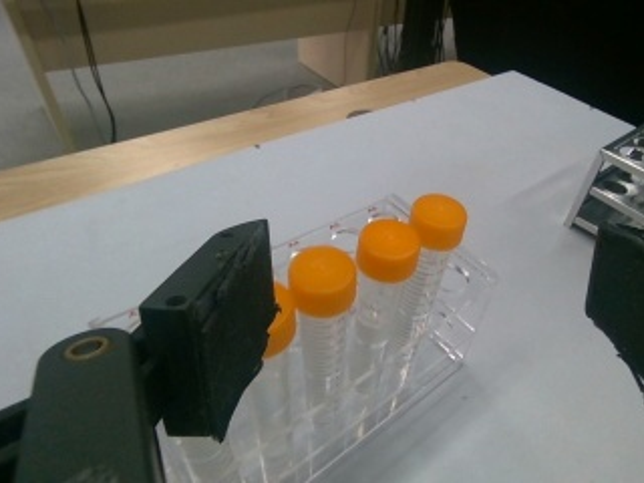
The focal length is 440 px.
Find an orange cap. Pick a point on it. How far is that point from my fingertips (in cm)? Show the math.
Where the fingertips would meet: pixel (425, 249), depth ~ 11.2 cm
Orange cap: pixel (323, 270), depth ~ 13.1 cm
Forward = object depth - fingertip depth = 13.1 - 11.2 = 1.9 cm
Right of the fingertips ~ -2.9 cm
Down from the fingertips ~ 0.7 cm
Total distance = sqrt(forward**2 + right**2 + down**2) = sqrt(1.9**2 + (-2.9)**2 + 0.7**2) = 3.5 cm
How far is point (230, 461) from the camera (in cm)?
14.7
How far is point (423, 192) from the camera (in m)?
0.375
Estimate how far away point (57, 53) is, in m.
1.205
